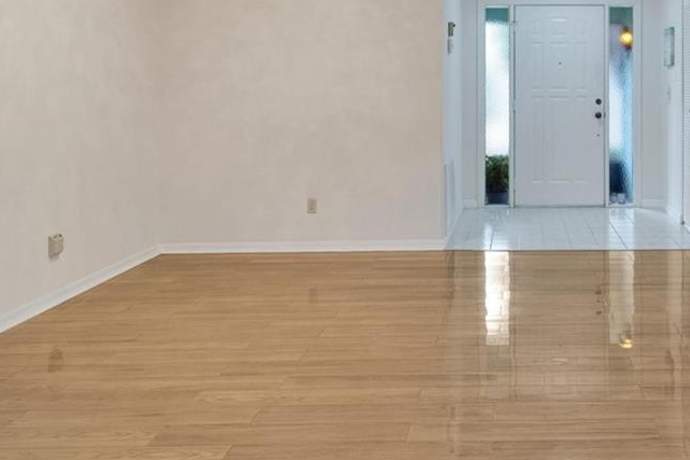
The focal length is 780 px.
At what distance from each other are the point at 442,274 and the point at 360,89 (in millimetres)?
1582

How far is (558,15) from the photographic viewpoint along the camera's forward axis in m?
7.52

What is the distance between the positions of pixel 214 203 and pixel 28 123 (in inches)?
70.1

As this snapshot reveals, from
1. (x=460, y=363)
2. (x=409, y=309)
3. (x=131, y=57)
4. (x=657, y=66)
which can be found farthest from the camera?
(x=657, y=66)

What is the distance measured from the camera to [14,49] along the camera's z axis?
4.60 m

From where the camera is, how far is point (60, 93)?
506 centimetres

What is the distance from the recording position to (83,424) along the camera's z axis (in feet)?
11.0

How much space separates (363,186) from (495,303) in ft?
6.06

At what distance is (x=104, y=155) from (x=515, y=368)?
3.29 meters

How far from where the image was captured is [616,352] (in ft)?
11.7

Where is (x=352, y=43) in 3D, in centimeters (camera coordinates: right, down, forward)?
(7, -139, 589)

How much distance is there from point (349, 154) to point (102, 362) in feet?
8.29

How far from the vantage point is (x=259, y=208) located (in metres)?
6.29

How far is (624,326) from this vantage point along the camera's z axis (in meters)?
3.94

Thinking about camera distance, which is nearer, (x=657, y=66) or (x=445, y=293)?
(x=445, y=293)

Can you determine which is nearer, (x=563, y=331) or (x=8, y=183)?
(x=563, y=331)

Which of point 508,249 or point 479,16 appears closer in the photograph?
point 508,249

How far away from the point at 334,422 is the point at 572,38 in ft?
18.4

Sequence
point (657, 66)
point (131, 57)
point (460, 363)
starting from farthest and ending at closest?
point (657, 66), point (131, 57), point (460, 363)

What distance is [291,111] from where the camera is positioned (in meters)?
6.09

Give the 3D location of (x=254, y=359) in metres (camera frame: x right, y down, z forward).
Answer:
(-0.36, 0.56, 3.92)

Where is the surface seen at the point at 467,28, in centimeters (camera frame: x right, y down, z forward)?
(122, -202, 768)

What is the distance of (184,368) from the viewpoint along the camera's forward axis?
387 cm
